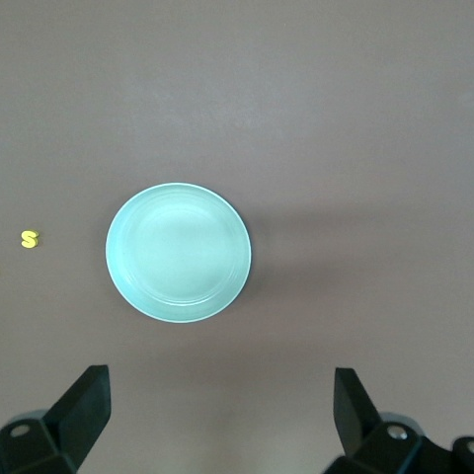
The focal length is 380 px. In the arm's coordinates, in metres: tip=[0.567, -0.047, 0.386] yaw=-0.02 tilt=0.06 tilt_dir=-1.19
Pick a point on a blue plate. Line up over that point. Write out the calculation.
Blue plate: at (177, 241)
Spot straight below the gripper: (234, 234)
Error right in the picture ~ -0.082 m
Error up in the picture ~ -0.011 m
Picture right, in the arm's axes = (cos(yaw), sin(yaw)) = (cos(-0.02), sin(-0.02)) = (1.000, -0.020)
Picture up, in the arm's axes = (-sin(yaw), cos(yaw)) = (0.020, 1.000)
Move = error right * picture right + error up * picture up = -0.082 * (1.000, -0.020) + (-0.011) * (0.020, 1.000) = (-0.082, -0.009) m
Target = tip + move = (0.567, -0.047) + (-0.082, -0.009) = (0.485, -0.056) m
Length of the move = sqrt((-0.082)**2 + (-0.009)**2) = 0.082 m
Already lined up (within 0.02 m)? 0.082 >= 0.02, so no
